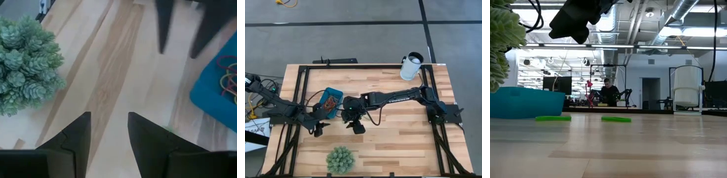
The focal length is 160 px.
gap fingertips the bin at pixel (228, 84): 242 mm
